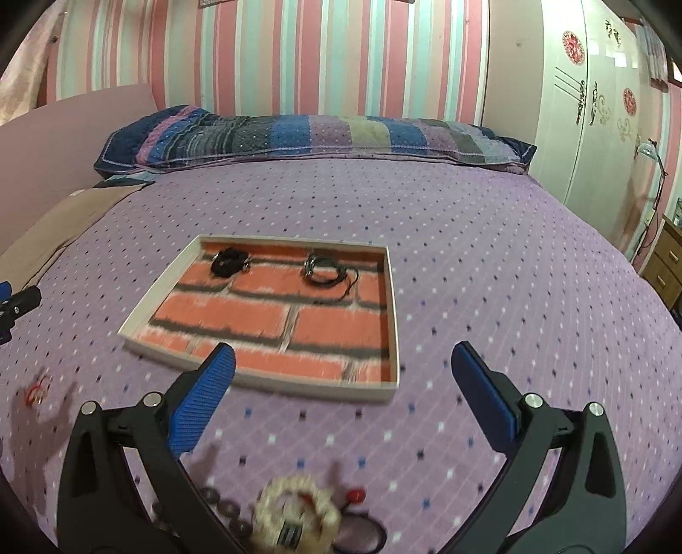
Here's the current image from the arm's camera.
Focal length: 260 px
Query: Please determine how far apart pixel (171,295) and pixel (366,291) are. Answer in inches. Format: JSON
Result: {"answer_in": 11.7}
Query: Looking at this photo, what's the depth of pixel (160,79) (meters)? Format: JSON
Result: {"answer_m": 1.115}
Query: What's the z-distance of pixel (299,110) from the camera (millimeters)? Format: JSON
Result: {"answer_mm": 1421}
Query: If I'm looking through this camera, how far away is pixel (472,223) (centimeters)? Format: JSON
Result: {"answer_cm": 57.3}
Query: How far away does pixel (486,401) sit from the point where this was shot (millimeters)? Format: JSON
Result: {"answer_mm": 73}
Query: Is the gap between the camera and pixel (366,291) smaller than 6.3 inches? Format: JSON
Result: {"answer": false}
